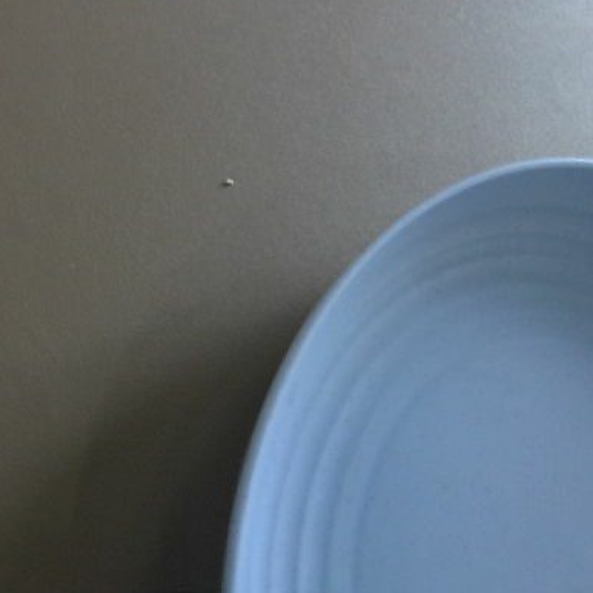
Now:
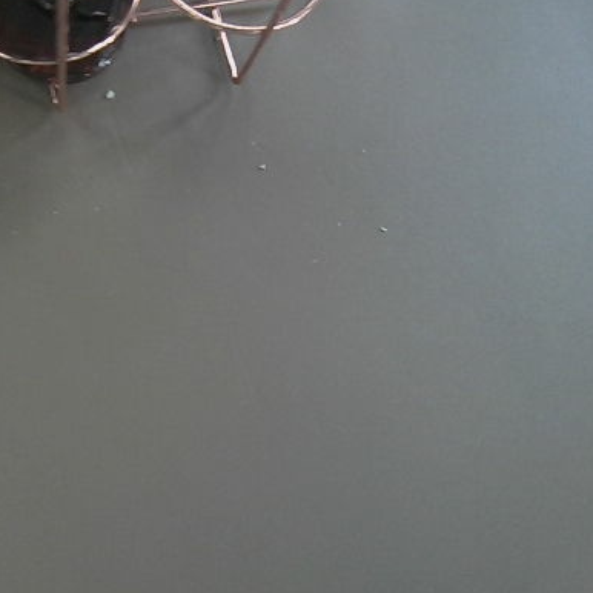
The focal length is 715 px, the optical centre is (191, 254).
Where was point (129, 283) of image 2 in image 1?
out of view
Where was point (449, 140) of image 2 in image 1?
out of view
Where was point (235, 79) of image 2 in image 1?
out of view
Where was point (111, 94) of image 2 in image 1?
out of view
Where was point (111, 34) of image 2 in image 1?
out of view
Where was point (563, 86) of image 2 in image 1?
out of view
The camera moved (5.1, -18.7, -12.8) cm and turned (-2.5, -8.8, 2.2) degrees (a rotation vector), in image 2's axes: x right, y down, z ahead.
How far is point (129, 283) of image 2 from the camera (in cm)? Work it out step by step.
In image 1: out of view, so can't triangulate
Estimated depth ~ 33.2 cm
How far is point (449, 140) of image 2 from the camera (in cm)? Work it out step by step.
In image 1: out of view, so can't triangulate
Estimated depth ~ 37.6 cm
